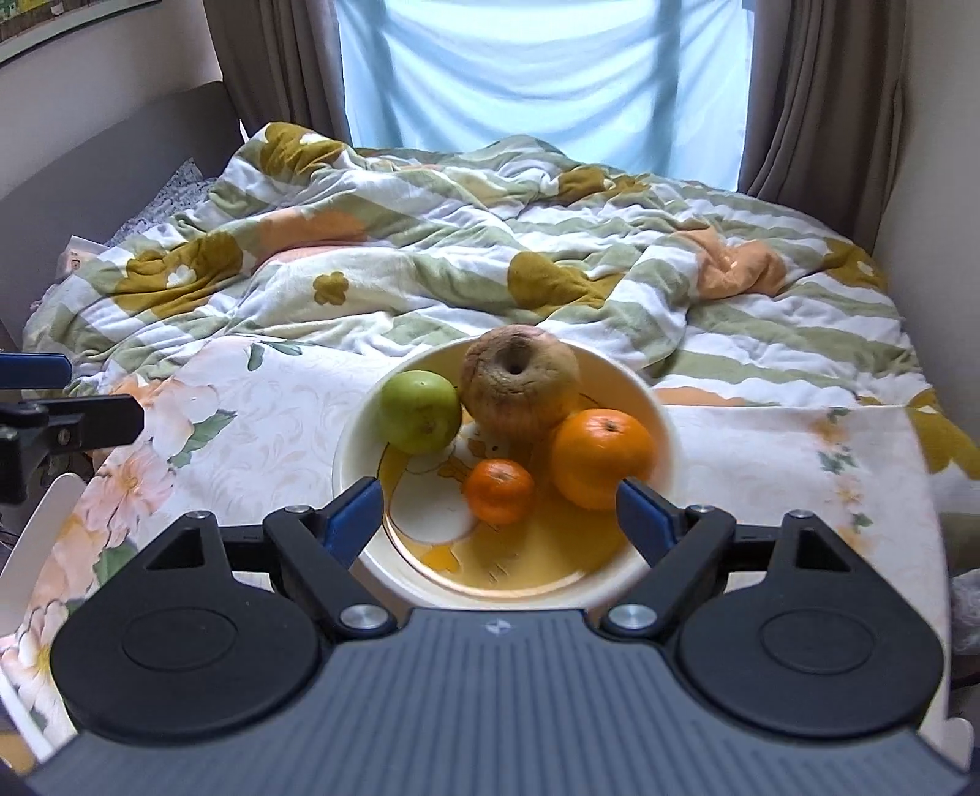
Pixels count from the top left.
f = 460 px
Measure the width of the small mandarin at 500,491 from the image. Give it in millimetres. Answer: It's about 37 millimetres across.
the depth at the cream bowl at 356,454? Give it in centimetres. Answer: That's 26.1 centimetres.
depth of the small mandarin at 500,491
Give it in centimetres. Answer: 23.1 centimetres or so.
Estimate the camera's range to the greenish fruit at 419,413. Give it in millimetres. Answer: Roughly 258 millimetres.
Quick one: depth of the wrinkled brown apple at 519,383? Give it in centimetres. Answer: Depth: 24.9 centimetres.
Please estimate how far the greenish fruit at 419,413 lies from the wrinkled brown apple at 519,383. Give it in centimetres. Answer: 6.0 centimetres
